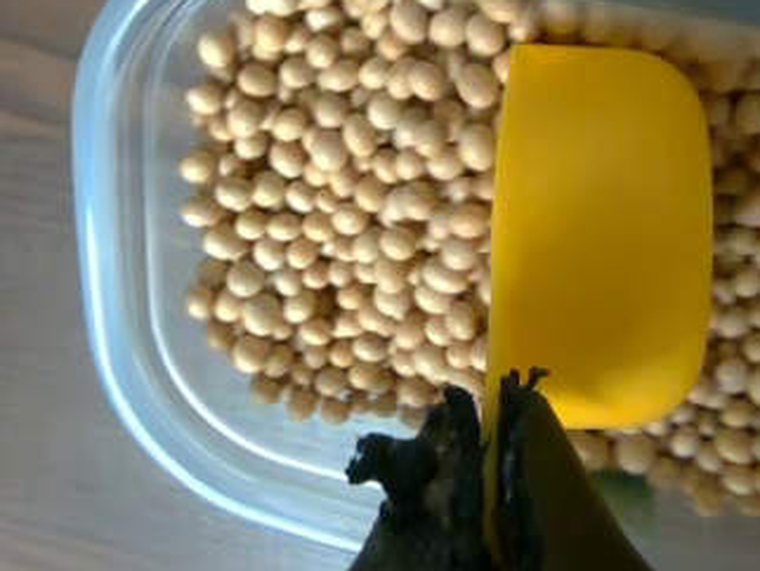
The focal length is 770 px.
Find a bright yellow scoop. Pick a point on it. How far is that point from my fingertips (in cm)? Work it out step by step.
Where the fingertips would meet: pixel (463, 463), depth ~ 9.5 cm
Bright yellow scoop: pixel (600, 182), depth ~ 11.6 cm
Ahead = object depth - fingertip depth = 11.6 - 9.5 = 2.1 cm
Right of the fingertips ~ 2.1 cm
Down from the fingertips ~ -3.5 cm
Straight-line distance = sqrt(ahead**2 + right**2 + down**2) = sqrt(2.1**2 + 2.1**2 + (-3.5)**2) = 4.6 cm
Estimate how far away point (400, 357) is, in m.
0.156
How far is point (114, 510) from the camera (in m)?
0.261
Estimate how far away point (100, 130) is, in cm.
12.5
